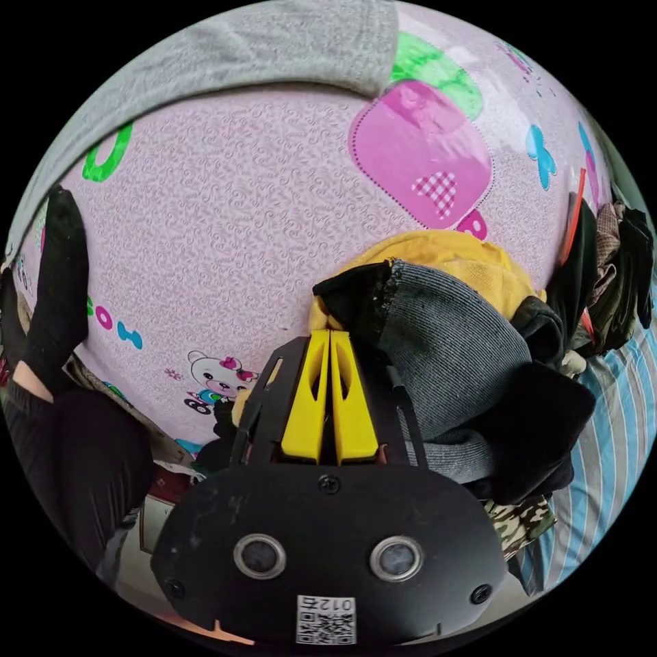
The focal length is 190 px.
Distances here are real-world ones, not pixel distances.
Input: What's the as-the-crow-flies distance from pixel [344, 264] to pixel [389, 237]?
Output: 3.7 centimetres
Input: depth from camera for pixel [449, 224]
Output: 11.4 centimetres
Input: For this image, determine the depth of pixel [344, 264].
Output: 13.1 centimetres
Input: What depth would a depth sensor at the camera report for pixel [389, 237]?
Output: 12.0 centimetres
